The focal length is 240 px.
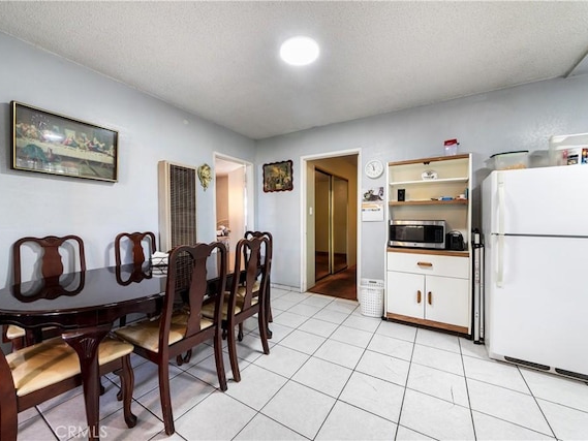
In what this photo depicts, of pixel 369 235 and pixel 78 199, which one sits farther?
pixel 369 235

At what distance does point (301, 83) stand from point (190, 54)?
1.05 meters

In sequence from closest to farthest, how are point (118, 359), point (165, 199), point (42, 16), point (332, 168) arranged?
point (118, 359)
point (42, 16)
point (165, 199)
point (332, 168)

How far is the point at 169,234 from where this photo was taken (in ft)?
8.84

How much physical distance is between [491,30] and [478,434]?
8.60 ft

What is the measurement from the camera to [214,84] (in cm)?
245

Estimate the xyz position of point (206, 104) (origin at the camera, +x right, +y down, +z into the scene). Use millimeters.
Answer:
(-1078, -1404, 2905)

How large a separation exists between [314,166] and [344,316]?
2397 mm

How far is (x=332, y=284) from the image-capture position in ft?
14.5

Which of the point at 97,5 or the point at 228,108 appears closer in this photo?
the point at 97,5

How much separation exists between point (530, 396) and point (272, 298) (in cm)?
271

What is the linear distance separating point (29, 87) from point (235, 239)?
10.2 feet

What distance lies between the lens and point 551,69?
7.77 ft

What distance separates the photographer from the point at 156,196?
8.87ft

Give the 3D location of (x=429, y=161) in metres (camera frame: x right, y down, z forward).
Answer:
(1.48, -0.65, 2.77)

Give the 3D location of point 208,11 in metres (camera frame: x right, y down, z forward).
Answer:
(-0.57, -1.37, 1.57)

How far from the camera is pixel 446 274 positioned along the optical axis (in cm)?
257

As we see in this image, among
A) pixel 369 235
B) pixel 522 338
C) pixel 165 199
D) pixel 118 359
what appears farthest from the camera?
pixel 369 235

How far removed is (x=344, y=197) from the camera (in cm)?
601

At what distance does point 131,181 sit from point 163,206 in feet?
1.31

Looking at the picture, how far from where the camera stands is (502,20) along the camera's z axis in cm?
175

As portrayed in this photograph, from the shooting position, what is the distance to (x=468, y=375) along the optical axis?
1.91 meters

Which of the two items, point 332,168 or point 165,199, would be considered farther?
point 332,168
